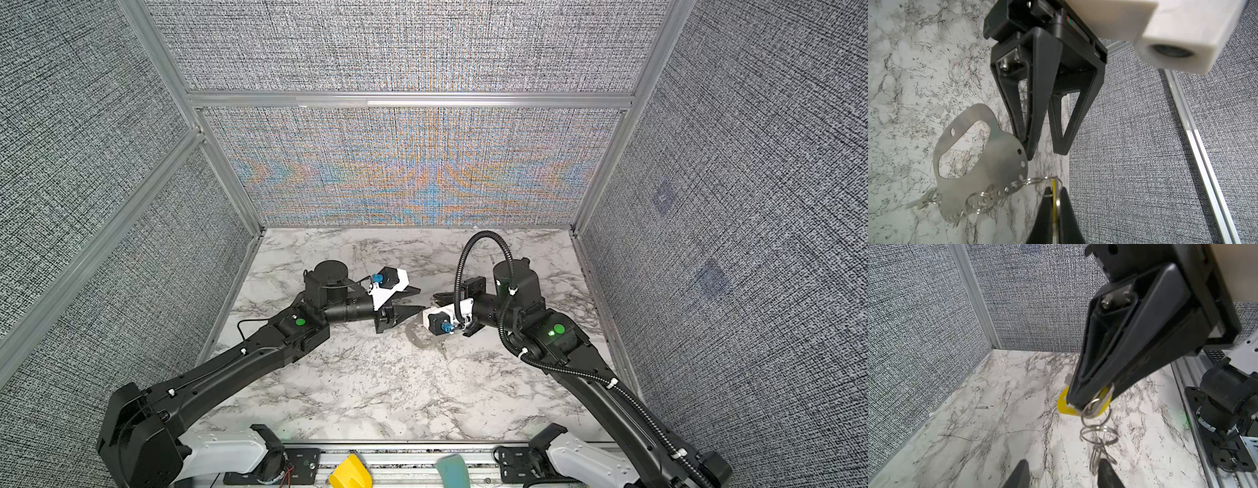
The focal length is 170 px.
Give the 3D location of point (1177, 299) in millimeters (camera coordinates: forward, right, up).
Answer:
(87, 57, 31)

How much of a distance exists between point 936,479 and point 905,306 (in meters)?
0.438

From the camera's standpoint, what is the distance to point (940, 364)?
0.597m

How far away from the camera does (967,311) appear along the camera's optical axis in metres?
0.692

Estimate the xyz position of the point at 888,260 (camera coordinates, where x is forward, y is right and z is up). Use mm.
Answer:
(448, -446, 251)

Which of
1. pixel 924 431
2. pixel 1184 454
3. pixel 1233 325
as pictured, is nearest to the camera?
pixel 1233 325

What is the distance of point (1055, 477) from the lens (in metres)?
0.357

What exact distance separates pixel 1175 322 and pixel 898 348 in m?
0.644

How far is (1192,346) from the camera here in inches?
3.85

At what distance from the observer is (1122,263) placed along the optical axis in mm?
108

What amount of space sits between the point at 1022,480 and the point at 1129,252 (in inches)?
4.82

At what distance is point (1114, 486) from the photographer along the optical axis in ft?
0.239

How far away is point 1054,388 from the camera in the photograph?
21.56 inches

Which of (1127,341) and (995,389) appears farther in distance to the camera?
(995,389)

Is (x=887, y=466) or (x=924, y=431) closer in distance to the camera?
(x=887, y=466)

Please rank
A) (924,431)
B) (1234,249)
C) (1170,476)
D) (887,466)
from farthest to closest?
(924,431), (887,466), (1170,476), (1234,249)

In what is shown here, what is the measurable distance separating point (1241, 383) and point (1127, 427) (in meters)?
0.224

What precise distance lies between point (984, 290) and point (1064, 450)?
63.7 centimetres

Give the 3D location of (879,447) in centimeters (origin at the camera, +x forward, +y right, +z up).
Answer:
(43.9, -47.2, -19.4)

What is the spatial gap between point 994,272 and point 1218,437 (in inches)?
31.20

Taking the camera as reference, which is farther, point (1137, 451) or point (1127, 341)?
point (1137, 451)

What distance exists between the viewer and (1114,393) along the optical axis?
9.9 centimetres

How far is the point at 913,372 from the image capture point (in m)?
0.518
